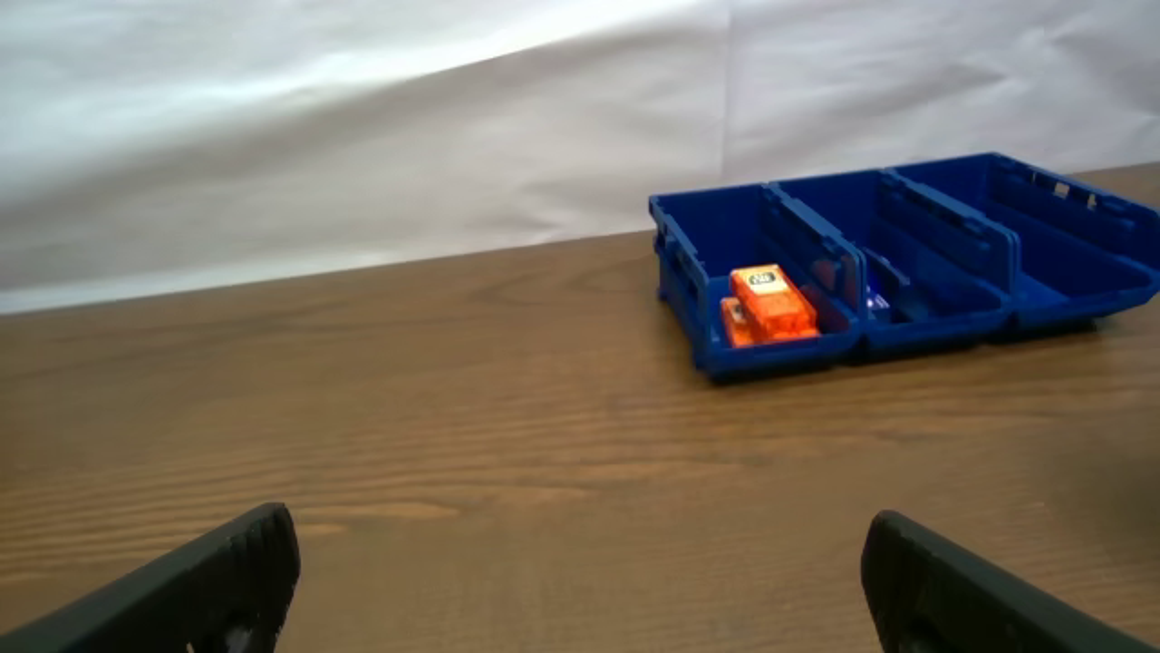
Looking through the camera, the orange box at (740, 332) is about 40.7 centimeters away.
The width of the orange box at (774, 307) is 4.0 centimeters.
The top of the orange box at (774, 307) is 4.9 centimeters above the table.
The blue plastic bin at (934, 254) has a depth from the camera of 42.1 centimeters.
